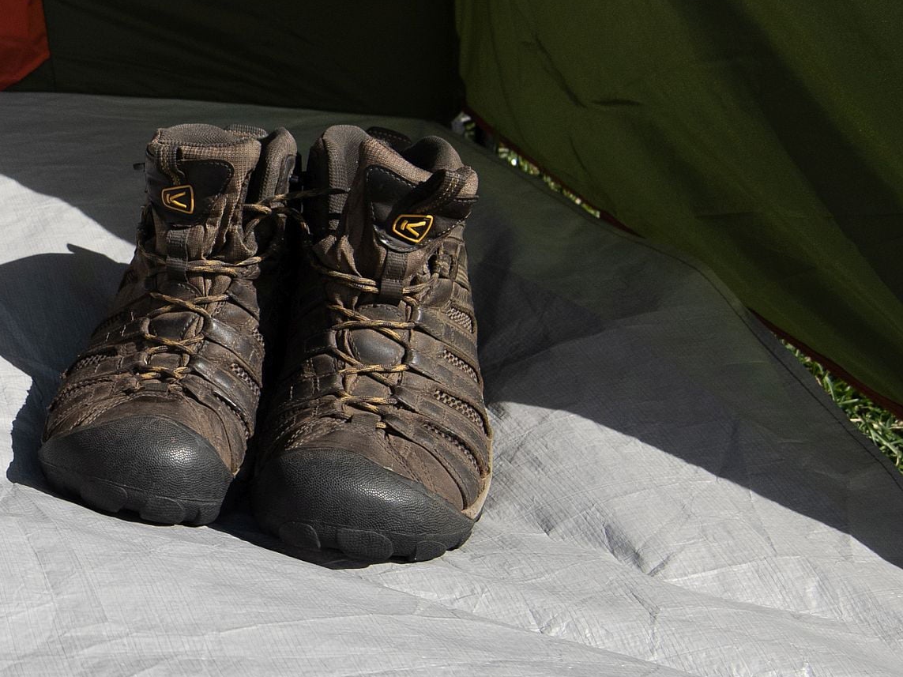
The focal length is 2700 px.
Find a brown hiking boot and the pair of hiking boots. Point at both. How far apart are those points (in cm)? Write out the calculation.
Brown hiking boot: at (378, 360), depth ≈ 140.9 cm
Pair of hiking boots: at (291, 346), depth ≈ 146.1 cm
Difference in the image plane ≈ 4.8 cm
Depth difference = 146.1 - 140.9 = 5.2 cm
Distance = √(difference in the image plane² + depth difference²) = √(4.8² + 5.2²) = 7.1 cm
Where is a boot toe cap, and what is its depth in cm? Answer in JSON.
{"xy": [354, 508], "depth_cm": 134.3}
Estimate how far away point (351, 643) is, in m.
1.26
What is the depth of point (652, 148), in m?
1.60
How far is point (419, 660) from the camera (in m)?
1.25
